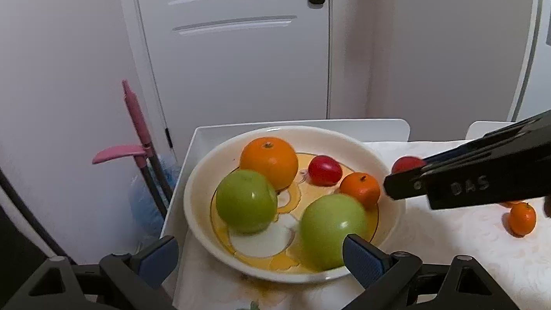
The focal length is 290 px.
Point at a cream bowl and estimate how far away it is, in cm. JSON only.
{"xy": [202, 172], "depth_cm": 28.5}
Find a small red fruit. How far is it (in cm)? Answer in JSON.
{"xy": [325, 170], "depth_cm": 28.7}
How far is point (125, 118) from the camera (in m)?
1.05
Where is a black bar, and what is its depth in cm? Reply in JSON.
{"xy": [478, 176], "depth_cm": 9.9}
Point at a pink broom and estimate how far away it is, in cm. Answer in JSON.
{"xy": [137, 115], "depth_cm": 43.0}
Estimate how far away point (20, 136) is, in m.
0.49
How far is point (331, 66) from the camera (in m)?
1.16
